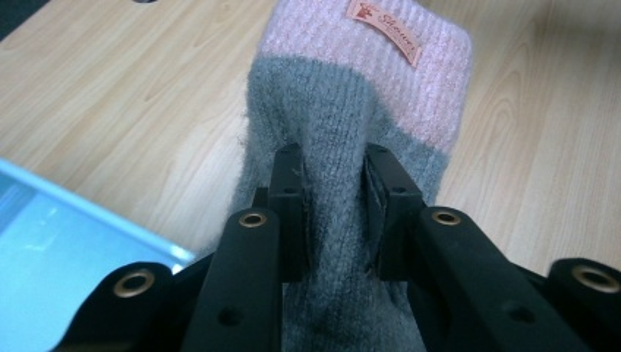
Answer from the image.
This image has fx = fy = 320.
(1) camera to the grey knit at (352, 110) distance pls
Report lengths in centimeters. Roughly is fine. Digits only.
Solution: 10
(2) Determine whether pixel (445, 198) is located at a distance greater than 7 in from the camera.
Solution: Yes.
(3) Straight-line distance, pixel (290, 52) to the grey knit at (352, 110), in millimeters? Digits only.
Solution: 30
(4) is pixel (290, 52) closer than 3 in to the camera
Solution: No.
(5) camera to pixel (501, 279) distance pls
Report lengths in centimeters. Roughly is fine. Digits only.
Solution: 6
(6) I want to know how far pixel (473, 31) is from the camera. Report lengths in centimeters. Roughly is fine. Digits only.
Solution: 33
